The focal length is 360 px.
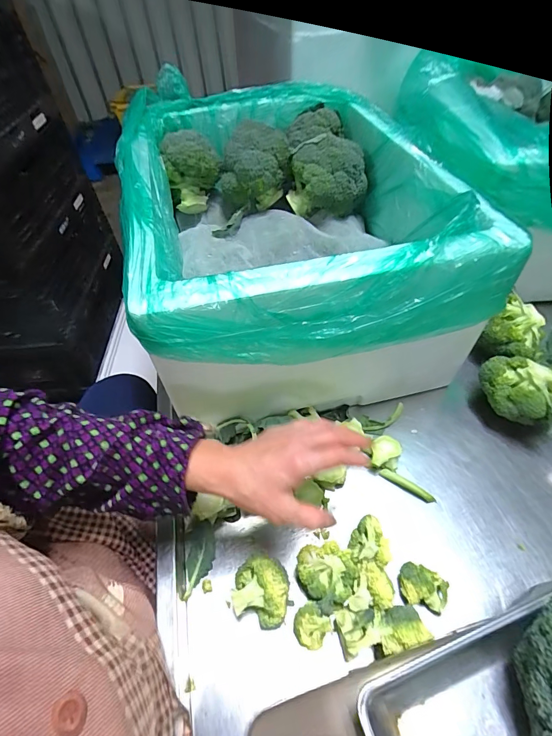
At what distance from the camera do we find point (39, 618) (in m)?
0.19

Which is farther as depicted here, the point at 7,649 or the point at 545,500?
the point at 545,500

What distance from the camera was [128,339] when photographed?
1.35m

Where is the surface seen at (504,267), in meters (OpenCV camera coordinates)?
(0.240, -0.105, 0.379)

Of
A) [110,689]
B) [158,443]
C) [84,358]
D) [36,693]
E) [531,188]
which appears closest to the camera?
[36,693]

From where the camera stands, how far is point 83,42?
1.52m

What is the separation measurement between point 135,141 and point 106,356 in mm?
881

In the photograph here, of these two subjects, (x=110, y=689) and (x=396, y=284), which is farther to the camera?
(x=396, y=284)

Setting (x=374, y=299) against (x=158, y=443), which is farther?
(x=374, y=299)

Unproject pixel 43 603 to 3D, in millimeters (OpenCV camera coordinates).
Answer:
(-128, 130, 198)

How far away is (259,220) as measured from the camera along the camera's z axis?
65.7 cm

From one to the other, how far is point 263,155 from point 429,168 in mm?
282

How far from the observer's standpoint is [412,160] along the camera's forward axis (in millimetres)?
516

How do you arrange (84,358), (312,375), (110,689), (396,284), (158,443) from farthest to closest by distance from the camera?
(84,358) > (312,375) > (396,284) > (158,443) > (110,689)

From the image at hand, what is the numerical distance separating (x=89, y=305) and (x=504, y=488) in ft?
3.99

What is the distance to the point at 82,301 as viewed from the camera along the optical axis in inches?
45.03

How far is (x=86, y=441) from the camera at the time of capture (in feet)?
1.00

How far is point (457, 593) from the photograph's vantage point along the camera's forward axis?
39.8 centimetres

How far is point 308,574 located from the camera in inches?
14.68

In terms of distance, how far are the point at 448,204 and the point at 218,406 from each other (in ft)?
1.25

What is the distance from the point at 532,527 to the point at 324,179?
0.58m

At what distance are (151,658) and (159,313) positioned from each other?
29.1 cm

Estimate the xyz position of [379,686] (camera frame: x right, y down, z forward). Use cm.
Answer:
(7.4, 22.8, 25.8)
